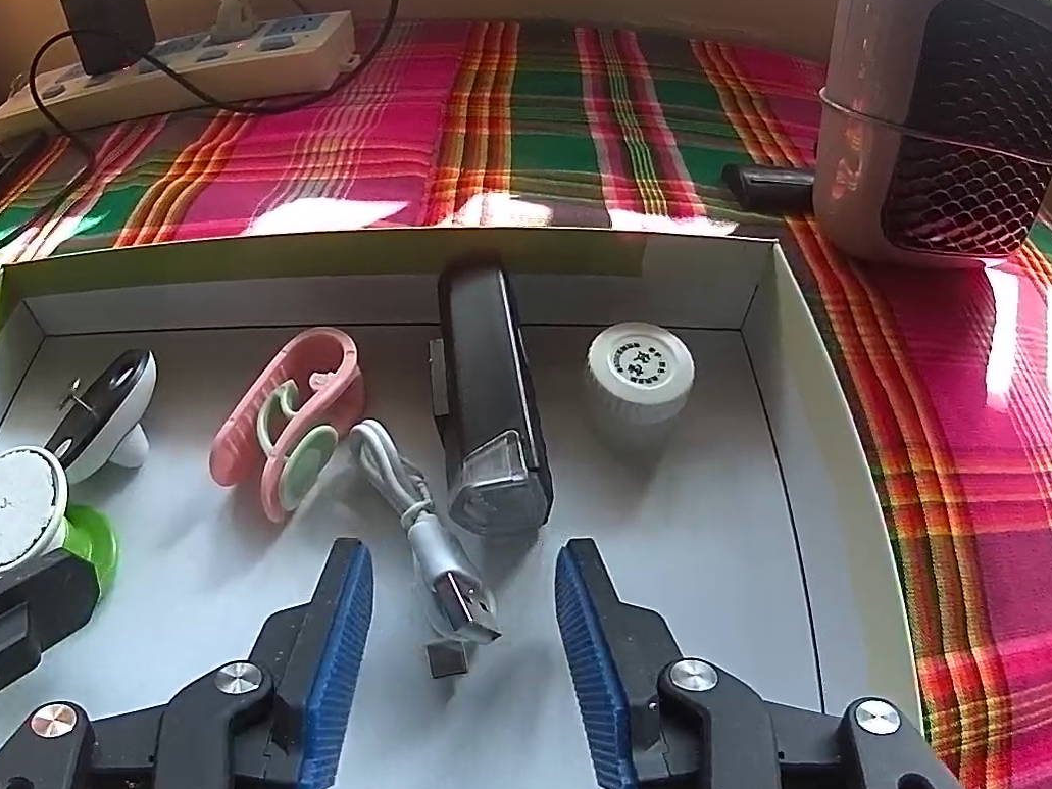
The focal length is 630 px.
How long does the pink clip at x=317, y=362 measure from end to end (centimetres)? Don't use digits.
four centimetres
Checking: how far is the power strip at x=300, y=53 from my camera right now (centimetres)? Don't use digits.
twenty-nine centimetres
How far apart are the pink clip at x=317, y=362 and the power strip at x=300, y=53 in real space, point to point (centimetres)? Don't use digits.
twenty-two centimetres
